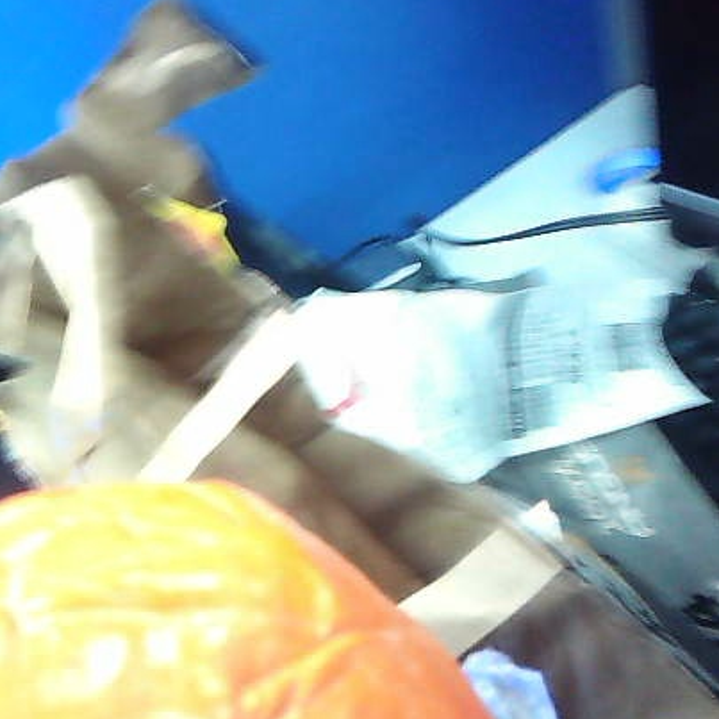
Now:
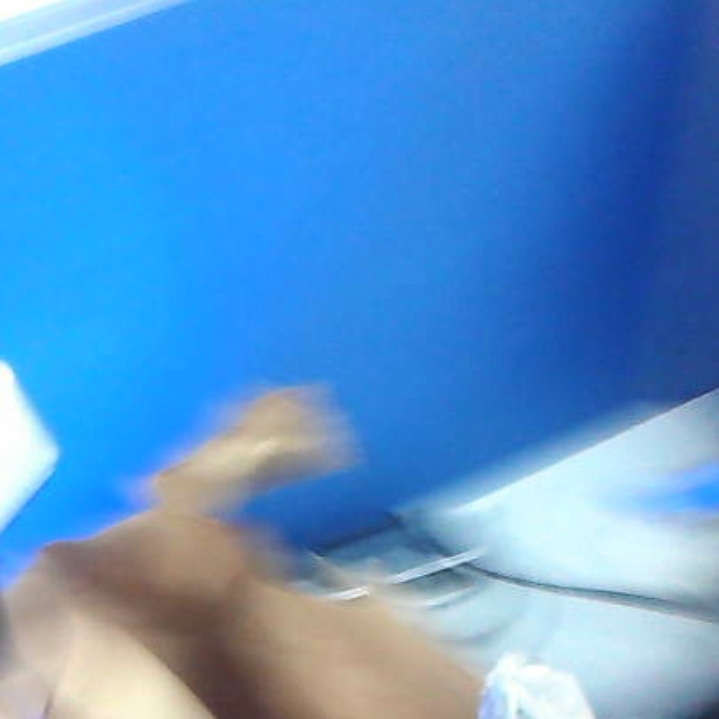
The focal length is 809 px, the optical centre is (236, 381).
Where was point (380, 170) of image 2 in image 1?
out of view
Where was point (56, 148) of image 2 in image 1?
out of view
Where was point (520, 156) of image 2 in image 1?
out of view
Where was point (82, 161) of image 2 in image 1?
out of view
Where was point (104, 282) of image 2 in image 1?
[43, 33]
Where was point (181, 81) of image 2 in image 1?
out of view
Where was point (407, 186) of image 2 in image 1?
out of view
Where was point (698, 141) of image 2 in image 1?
out of view
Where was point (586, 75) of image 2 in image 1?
out of view
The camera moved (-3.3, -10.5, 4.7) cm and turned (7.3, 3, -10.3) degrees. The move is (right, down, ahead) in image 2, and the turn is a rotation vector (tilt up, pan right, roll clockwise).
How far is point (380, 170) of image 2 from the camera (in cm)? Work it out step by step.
Same point in image 1: out of view, so can't triangulate
Depth by eye ≈ 46.6 cm
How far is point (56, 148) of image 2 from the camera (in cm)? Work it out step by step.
Same point in image 1: out of view, so can't triangulate
Depth by eye ≈ 39.5 cm
